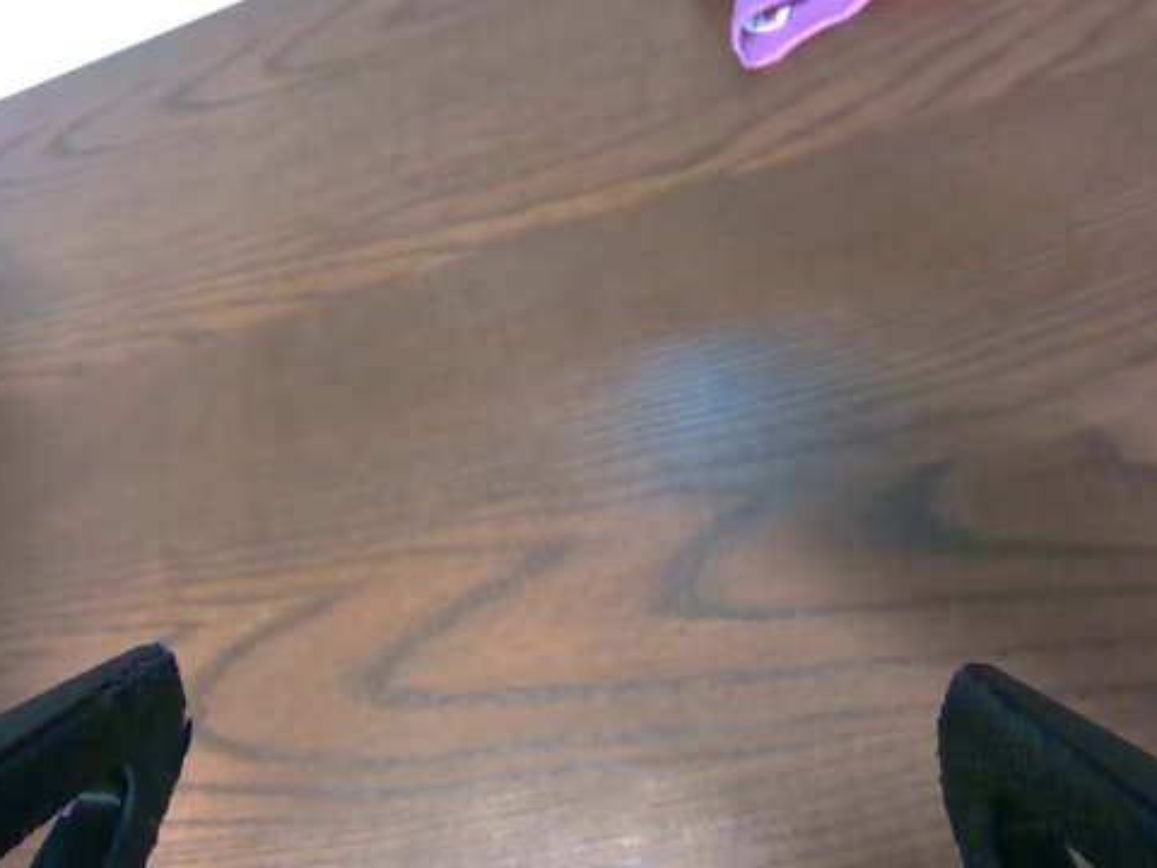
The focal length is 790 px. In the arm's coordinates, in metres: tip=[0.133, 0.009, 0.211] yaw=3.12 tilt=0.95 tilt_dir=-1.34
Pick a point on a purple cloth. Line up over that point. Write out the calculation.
Purple cloth: pixel (760, 39)
Spot straight below the gripper: (754, 795)
Gap right in the picture: about 0.043 m
Gap up in the picture: about 0.379 m
Picture right, in the arm's axes = (cos(yaw), sin(yaw)) = (cos(3.12), sin(3.12)) = (-1.000, 0.022)
Picture up, in the arm's axes = (-sin(yaw), cos(yaw)) = (-0.022, -1.000)
Move = gap right * picture right + gap up * picture up = 0.043 * (-1.000, 0.022) + 0.379 * (-0.022, -1.000) = (-0.051, -0.378) m
New position = tip + move = (0.133, 0.009) + (-0.051, -0.378) = (0.082, -0.369) m
Distance to move = sqrt((-0.051)^2 + (-0.378)^2) = 0.381 m
Already lined up (within 0.02 m)? 0.381 >= 0.02, so no
